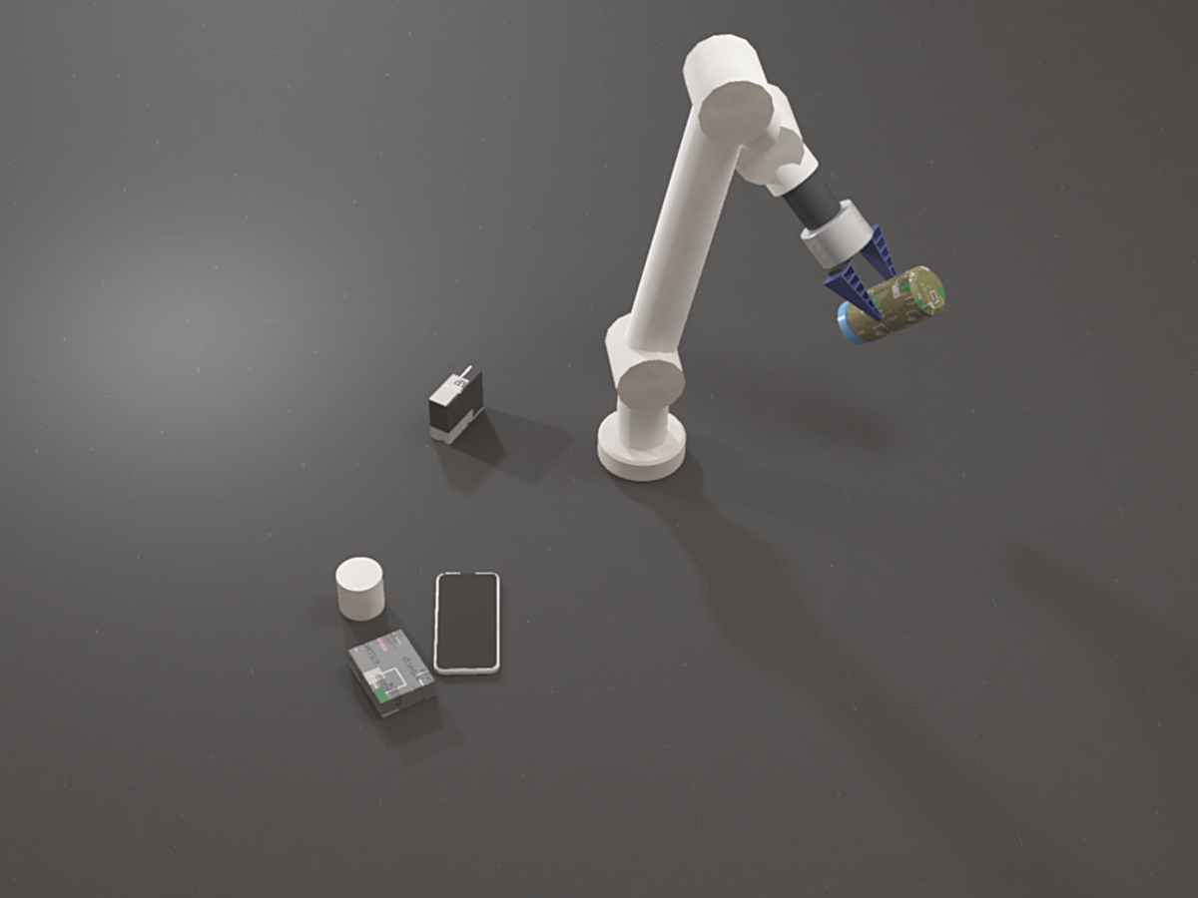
How far does the camera sit from the cylinder at (360, 589)? Give it in meters.
=> Roughly 2.3 m.
Where along the depth axis is the box at (391, 673), counting from the camera? Give it in meters.
=> Roughly 2.3 m.
Which is nearest the camera out of the spot at (159, 390) and the spot at (724, 823)?
=> The spot at (724, 823).
Estimate how far from the lens the jar at (895, 306) is. Give it in meters.
=> Roughly 2.4 m.
closer one? the spot at (19, 239) / the spot at (355, 660)
=> The spot at (355, 660).
Distance of the spot at (353, 579) from camera < 1 m? (Y/N)
=> N.
Can you tell how far the spot at (649, 808) is from the camera? Give it in meters.
=> Roughly 2.2 m.
